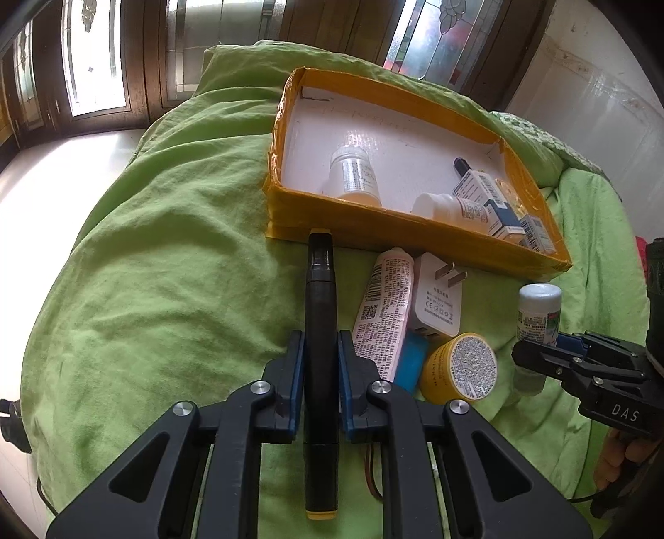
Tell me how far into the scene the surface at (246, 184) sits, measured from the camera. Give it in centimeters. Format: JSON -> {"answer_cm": 15.5}
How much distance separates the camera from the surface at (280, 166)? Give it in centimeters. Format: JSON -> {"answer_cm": 14.8}
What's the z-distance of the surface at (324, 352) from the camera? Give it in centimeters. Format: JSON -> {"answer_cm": 10.7}
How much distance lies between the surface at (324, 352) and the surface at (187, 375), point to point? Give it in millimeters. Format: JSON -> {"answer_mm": 63}
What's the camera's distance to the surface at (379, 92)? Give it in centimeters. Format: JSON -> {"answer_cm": 25.2}
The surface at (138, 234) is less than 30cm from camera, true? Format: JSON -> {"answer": true}
